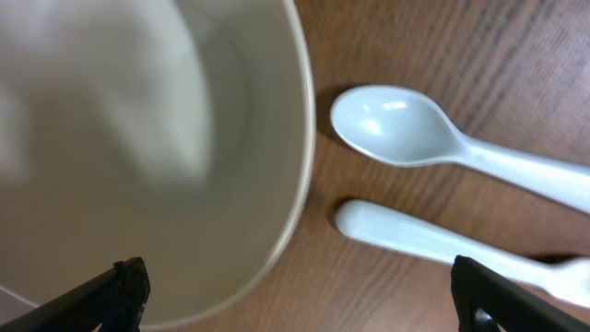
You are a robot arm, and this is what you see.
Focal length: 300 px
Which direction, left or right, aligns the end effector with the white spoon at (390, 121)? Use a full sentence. Aligning the TCP with the white spoon at (390, 121) requires a shift to the right.
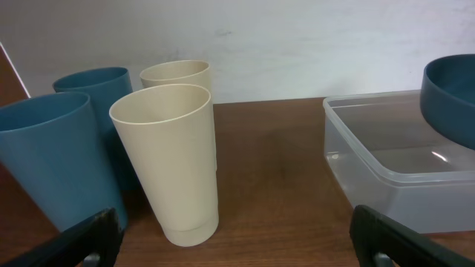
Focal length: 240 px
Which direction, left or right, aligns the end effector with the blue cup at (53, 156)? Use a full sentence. Aligning the TCP with the blue cup at (53, 156) requires a shift to the left.
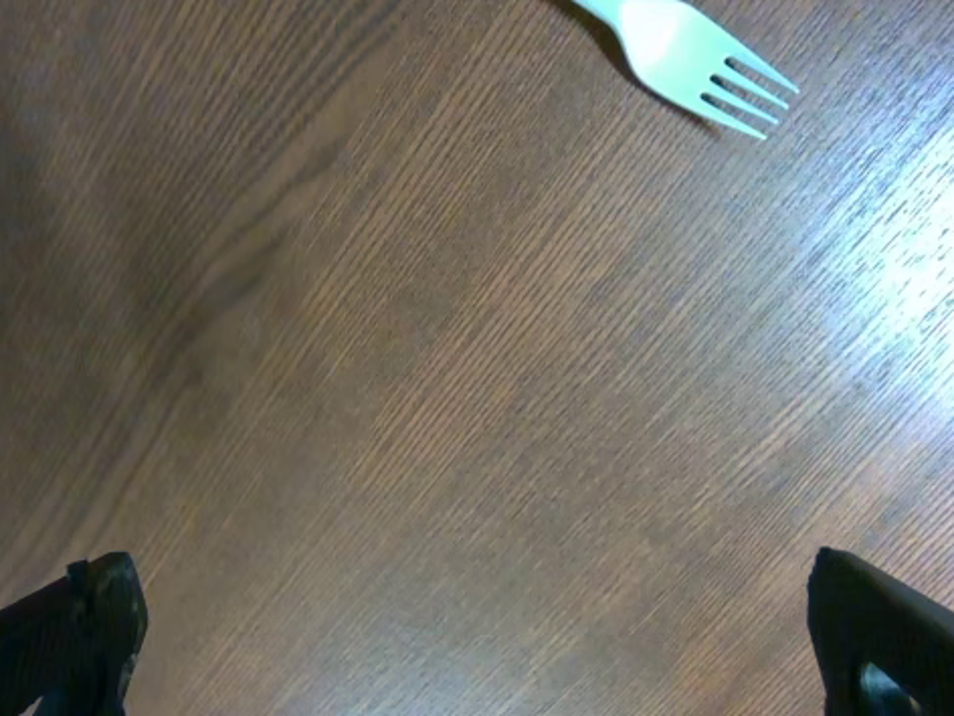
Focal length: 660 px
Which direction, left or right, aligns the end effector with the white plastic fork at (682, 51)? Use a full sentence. Aligning the TCP with the white plastic fork at (682, 51) requires a shift to the right.
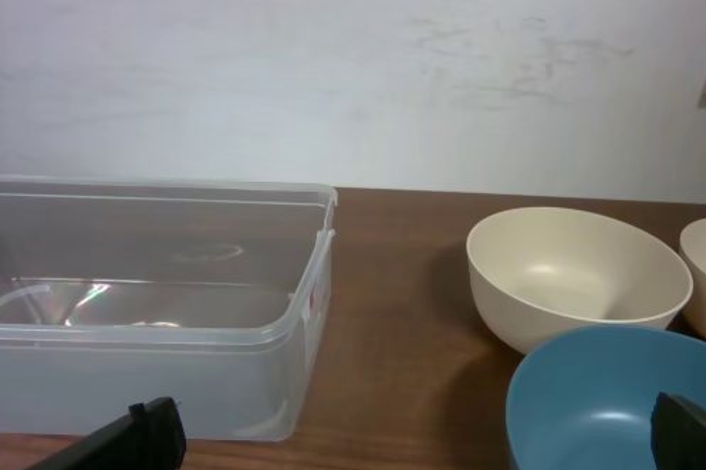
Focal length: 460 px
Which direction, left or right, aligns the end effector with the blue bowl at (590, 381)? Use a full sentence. Aligning the TCP with the blue bowl at (590, 381) requires a shift to the right.
